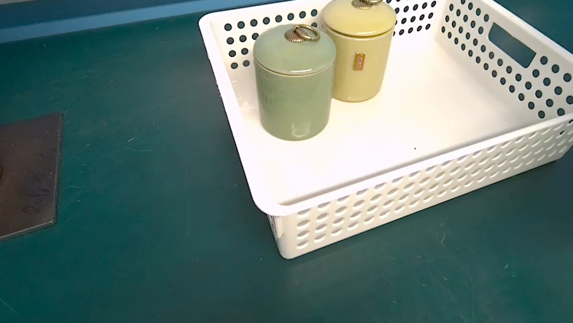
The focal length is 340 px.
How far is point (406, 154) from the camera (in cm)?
34.3
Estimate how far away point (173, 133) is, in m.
0.352
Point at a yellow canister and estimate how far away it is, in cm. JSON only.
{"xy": [357, 17], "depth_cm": 34.4}
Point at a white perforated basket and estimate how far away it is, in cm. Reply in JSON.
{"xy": [467, 118], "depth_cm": 38.1}
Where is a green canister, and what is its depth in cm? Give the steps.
Position in the image: (293, 51)
Opposite edges: (256, 86), (332, 79)
Apparent size = √((332 − 256)² + (86 − 79)²) = 76 px
Actual size ≈ 7.2 cm
Depth = focal length × actual size ÷ apparent size = 340 × 7.2 ÷ 76 = 32.2 cm
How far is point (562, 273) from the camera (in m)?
0.273
